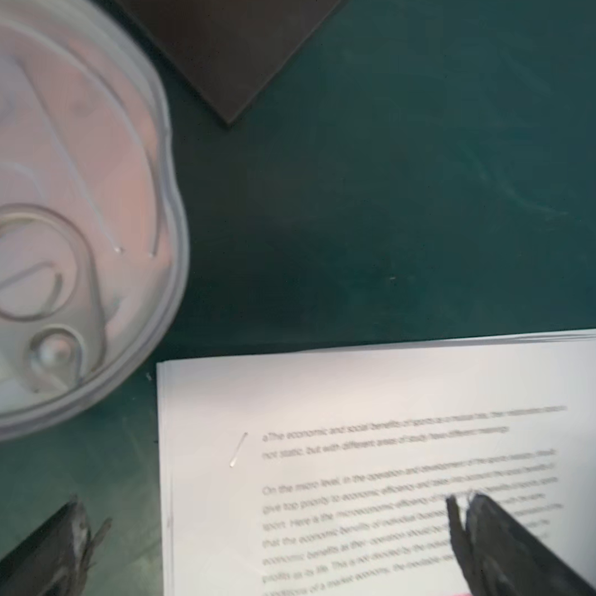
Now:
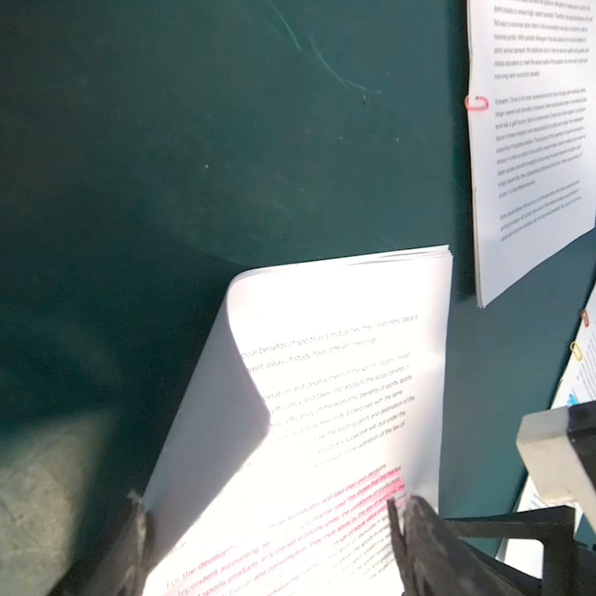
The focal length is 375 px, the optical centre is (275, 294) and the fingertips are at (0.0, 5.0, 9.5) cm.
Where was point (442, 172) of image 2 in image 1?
out of view
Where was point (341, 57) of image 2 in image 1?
[528, 184]
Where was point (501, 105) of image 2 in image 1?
out of view
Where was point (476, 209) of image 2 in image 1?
out of view
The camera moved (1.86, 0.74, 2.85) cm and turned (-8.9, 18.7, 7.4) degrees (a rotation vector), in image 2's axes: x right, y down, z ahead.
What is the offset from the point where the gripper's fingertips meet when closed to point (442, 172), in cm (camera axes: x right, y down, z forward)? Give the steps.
Same point in image 1: out of view, so can't triangulate
Estimated depth ≈ 20.0 cm
Right of the camera ≈ 8.9 cm
Down from the camera ≈ -6.1 cm
Offset = (right, down, depth) - fingertips = (8.9, -6.1, 20.0) - (0.0, 5.0, 9.5) = (8.9, -11.1, 10.5) cm
Between the fingers? no
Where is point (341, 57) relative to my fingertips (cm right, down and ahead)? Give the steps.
Same point in image 1: (528, 184)
Lens distortion: small, but non-square pixels can throw off triangulation
Estimated depth ≈ 15.2 cm
Right of the camera ≈ 2.7 cm
Down from the camera ≈ -9.0 cm
Offset = (right, down, depth) - fingertips = (2.7, -9.0, 15.2) - (0.0, 5.0, 9.5) = (2.7, -14.0, 5.7) cm
Between the fingers? no
